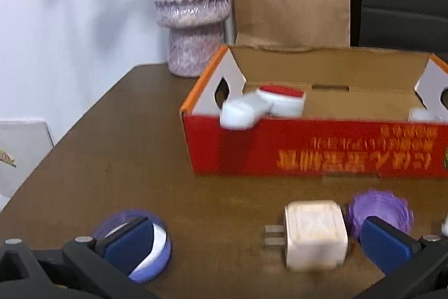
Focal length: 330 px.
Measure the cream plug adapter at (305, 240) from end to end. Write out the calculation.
True span ≈ 5.4 cm
Endpoints: (303, 200), (308, 271)
Span in the image = √((308 − 303)² + (271 − 200)²) = 71 px
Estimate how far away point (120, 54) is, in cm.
66.4
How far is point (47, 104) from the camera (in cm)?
74.7
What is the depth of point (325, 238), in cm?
21.4
